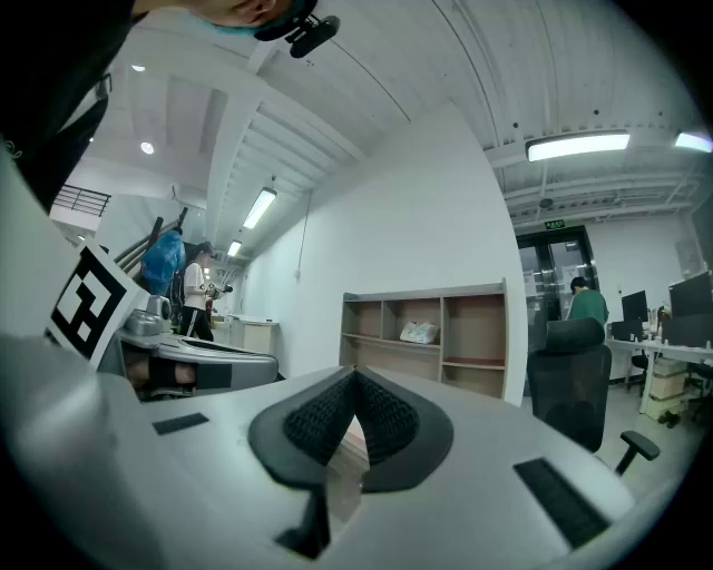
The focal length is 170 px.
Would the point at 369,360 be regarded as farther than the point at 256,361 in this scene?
Yes

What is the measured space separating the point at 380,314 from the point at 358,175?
137.0 centimetres

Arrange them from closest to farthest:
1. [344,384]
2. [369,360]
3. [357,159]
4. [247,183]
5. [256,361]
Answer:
[344,384], [256,361], [369,360], [357,159], [247,183]

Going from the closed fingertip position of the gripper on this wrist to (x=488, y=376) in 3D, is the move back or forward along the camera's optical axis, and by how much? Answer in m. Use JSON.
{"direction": "forward", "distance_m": 0.451}

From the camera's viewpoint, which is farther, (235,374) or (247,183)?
(247,183)

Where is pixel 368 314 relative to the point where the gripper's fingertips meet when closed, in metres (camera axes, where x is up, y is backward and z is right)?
(-0.145, -0.984, 0.092)

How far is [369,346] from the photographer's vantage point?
1.038 meters

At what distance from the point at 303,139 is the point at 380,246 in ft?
5.041

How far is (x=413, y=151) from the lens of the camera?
3.463 feet

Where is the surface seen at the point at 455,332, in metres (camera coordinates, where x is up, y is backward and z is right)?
(-0.225, -0.706, 0.469)

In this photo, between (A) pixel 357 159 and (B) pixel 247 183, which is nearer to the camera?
(A) pixel 357 159

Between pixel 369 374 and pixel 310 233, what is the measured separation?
2.041m

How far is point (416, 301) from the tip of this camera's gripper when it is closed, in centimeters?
84.9

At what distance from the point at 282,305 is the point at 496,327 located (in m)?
2.222

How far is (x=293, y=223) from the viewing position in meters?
2.446

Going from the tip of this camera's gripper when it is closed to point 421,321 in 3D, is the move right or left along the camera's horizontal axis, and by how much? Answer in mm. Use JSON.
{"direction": "right", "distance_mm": 357}

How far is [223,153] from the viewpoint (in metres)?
1.315

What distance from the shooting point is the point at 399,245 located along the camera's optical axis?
1.029 m

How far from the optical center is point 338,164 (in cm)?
180.8

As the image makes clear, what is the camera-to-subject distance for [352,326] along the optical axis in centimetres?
111.0

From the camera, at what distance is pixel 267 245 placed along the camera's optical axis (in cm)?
327.5

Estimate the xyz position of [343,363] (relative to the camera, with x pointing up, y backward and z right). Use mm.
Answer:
(-512, -1025, -75)

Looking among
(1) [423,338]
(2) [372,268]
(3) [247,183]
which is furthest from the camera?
(3) [247,183]

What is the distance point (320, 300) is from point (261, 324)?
0.781m

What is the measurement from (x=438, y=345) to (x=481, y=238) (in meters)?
0.548

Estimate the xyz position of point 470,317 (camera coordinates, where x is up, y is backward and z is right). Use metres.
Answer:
(-0.152, -0.669, 0.524)

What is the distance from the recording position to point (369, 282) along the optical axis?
3.786ft
